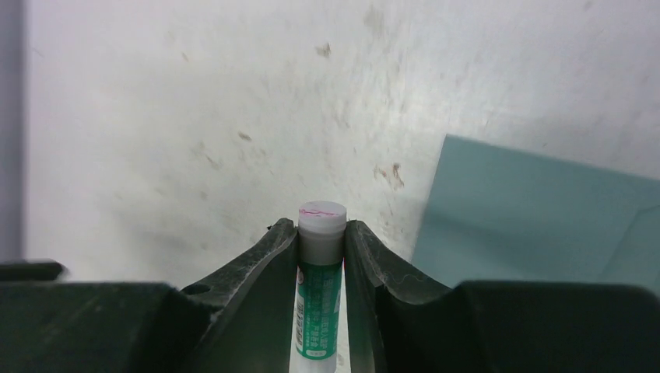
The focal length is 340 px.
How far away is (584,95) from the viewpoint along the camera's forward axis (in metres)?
0.162

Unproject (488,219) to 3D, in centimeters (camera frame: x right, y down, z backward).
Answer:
(9.0, 1.9, -18.9)

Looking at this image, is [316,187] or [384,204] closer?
[384,204]

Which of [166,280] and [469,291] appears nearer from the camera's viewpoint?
[469,291]

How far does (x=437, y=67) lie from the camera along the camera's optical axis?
194 mm

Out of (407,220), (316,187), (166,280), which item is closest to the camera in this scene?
(407,220)

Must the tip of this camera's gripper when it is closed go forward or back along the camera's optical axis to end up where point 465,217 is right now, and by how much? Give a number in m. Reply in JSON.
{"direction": "forward", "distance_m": 0.045}

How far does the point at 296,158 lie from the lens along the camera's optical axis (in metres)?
0.248

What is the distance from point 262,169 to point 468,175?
14.9 centimetres

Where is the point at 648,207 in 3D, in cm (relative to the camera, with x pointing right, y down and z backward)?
(14.9, 1.0, -15.5)

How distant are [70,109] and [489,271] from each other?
471mm

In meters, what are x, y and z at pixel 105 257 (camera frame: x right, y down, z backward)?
(-0.261, 0.084, -0.392)

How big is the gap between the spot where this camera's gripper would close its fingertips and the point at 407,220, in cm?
8.2

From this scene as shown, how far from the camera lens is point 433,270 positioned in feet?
0.676

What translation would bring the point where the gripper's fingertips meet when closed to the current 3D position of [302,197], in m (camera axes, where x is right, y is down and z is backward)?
(-0.015, -0.010, -0.099)

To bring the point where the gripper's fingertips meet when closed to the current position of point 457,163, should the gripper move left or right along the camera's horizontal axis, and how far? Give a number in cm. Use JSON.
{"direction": "right", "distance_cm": 7.7}

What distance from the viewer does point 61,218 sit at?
43.6 centimetres

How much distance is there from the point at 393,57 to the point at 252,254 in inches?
6.22

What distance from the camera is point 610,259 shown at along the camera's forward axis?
0.536 ft

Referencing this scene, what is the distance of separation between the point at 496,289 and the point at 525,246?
17.4cm

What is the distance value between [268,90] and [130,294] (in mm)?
237

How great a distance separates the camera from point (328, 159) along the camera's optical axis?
0.235 m

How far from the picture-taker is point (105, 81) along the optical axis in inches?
14.04

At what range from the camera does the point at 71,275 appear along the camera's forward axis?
1.438 ft

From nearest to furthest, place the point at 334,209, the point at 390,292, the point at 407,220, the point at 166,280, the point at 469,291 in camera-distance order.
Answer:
the point at 469,291, the point at 390,292, the point at 334,209, the point at 407,220, the point at 166,280

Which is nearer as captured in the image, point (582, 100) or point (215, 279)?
point (215, 279)

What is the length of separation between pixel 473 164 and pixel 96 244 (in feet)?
1.392
